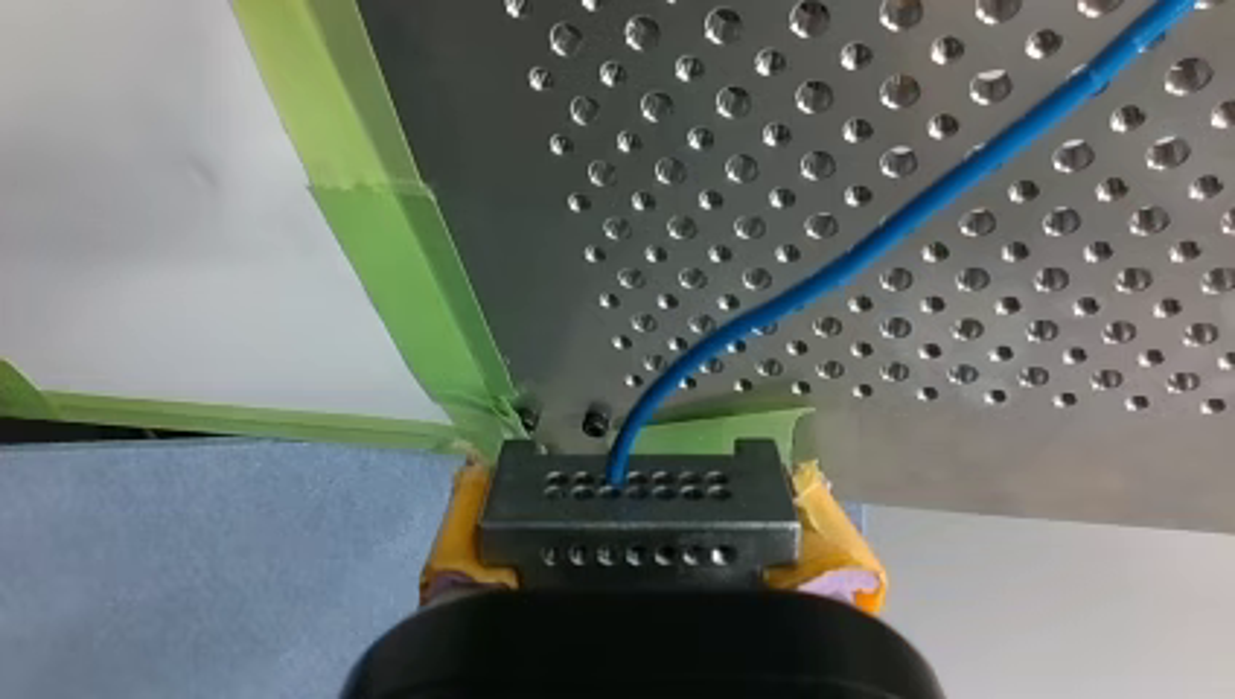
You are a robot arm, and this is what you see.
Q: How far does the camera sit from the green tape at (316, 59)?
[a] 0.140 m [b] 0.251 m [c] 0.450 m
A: b
